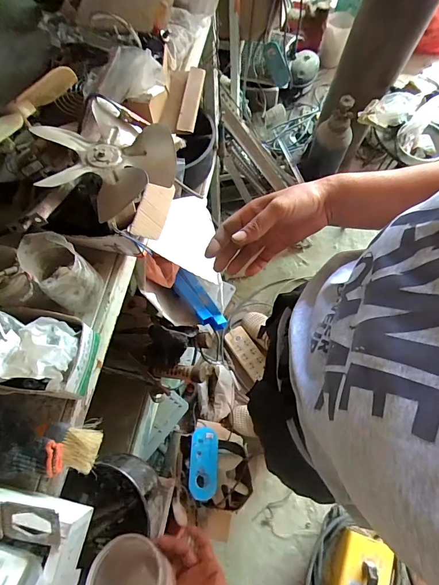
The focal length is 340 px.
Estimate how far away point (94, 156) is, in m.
0.383
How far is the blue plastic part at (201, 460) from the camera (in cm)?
97.4
